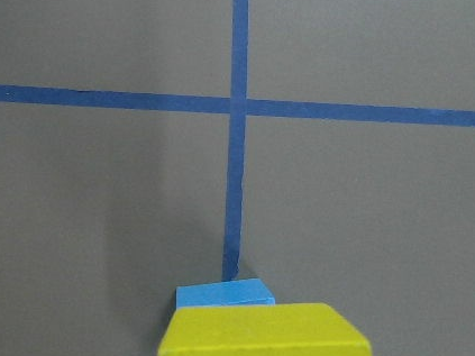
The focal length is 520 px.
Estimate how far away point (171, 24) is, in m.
0.32
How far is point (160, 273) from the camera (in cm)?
30.1
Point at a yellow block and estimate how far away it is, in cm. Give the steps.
Location: (294, 339)
Endpoints: (162, 340), (367, 340)
Size in pixels = 367 − 162 = 205 px
True size ≈ 5.8 cm
Depth = focal length × true size ÷ size in pixels = 520 × 5.8 ÷ 205 = 14.7 cm
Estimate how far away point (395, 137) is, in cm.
32.4
